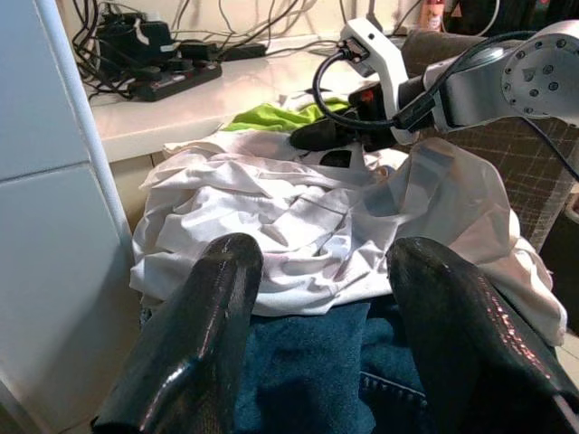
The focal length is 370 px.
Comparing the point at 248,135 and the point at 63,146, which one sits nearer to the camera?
the point at 63,146

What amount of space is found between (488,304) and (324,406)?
6.17 inches

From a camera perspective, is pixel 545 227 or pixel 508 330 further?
pixel 545 227

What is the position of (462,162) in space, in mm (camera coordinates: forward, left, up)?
(298, -138, 44)

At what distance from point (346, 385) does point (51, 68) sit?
26.0 cm

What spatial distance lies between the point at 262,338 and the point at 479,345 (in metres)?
0.173

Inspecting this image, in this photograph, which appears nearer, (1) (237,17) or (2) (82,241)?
(2) (82,241)

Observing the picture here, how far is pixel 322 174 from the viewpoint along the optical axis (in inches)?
12.61

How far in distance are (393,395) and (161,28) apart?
0.803 metres

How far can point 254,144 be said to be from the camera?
377 millimetres

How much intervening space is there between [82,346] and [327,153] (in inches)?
11.33

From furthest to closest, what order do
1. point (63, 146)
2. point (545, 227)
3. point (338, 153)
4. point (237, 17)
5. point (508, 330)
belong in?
point (237, 17) > point (545, 227) > point (338, 153) > point (63, 146) > point (508, 330)

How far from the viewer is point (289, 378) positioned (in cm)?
20.8

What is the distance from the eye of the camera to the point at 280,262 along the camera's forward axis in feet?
0.759

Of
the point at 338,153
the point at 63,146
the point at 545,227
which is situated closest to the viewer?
the point at 63,146

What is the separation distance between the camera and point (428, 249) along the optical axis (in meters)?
0.085

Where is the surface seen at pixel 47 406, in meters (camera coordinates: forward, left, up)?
(0.336, 0.224, -0.174)

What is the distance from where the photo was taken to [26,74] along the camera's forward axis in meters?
0.222

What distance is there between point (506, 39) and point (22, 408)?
50.6 centimetres

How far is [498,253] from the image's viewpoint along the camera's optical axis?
26.5 centimetres

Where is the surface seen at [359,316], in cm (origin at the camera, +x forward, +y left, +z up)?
(23.4, -4.3, -6.3)

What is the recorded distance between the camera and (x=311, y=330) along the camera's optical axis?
0.219 m

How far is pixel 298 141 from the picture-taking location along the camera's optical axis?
36.2 centimetres
